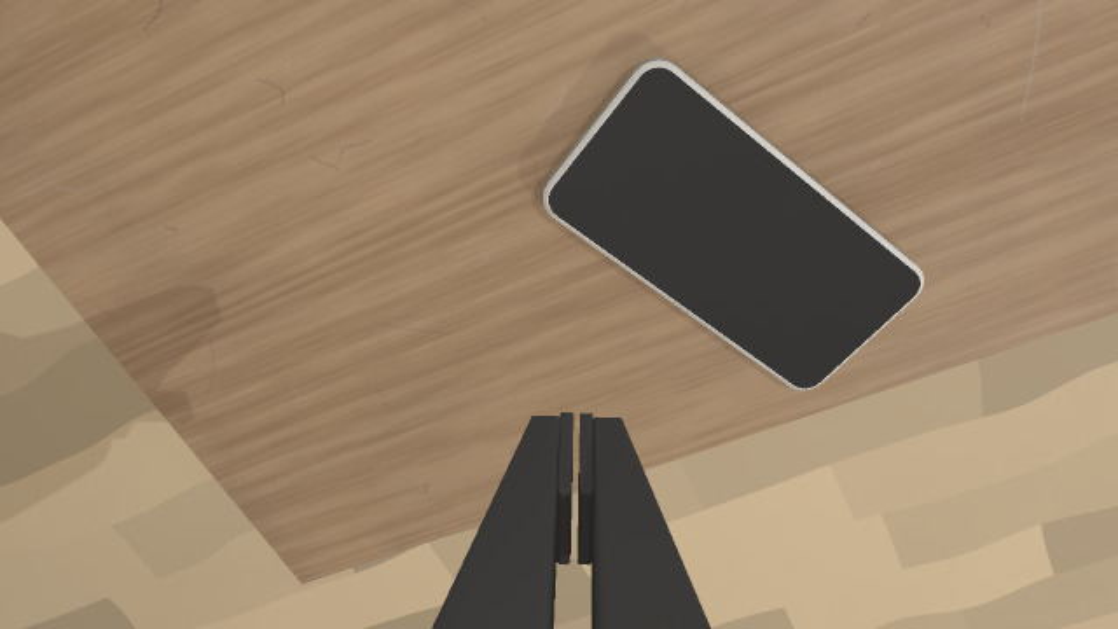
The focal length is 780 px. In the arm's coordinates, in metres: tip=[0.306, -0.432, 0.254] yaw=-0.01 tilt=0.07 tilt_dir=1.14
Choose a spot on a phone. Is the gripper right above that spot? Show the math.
Phone: at (729, 228)
Going straight down, the gripper lands at: (567, 115)
Offset right in the image ≈ 0.062 m
Offset up in the image ≈ -0.041 m
Image right, in the arm's axes = (cos(yaw), sin(yaw)) = (cos(-0.01), sin(-0.01)) = (1.000, -0.010)
Image up, in the arm's axes = (-sin(yaw), cos(yaw)) = (0.010, 1.000)
Move = offset right · image right + offset up · image up = 0.062 · (1.000, -0.010) + (-0.041) · (0.010, 1.000) = (0.062, -0.042) m
Target = tip + move = (0.306, -0.432) + (0.062, -0.042) = (0.368, -0.474) m
Length of the move = √(0.062² + (-0.042)²) = 0.075 m
Lined up (within 0.02 m)? 0.075 ≥ 0.02, so no
